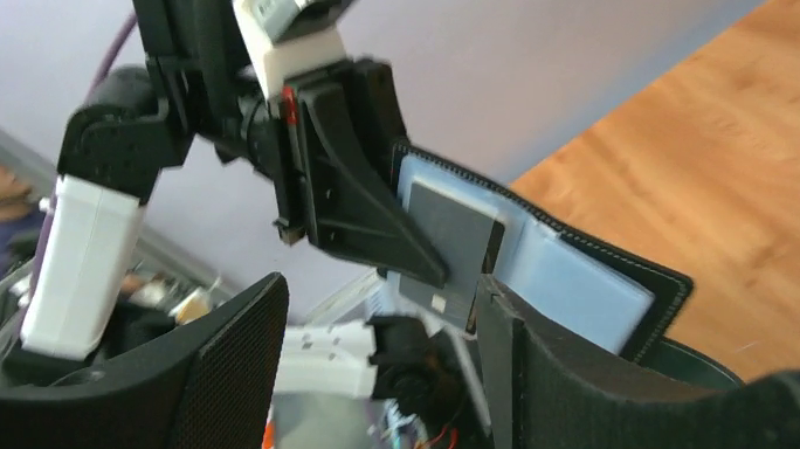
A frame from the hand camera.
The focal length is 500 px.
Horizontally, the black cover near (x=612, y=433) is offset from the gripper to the right.
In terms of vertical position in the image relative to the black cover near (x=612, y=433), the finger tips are further up.
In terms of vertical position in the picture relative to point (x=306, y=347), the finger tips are further up.
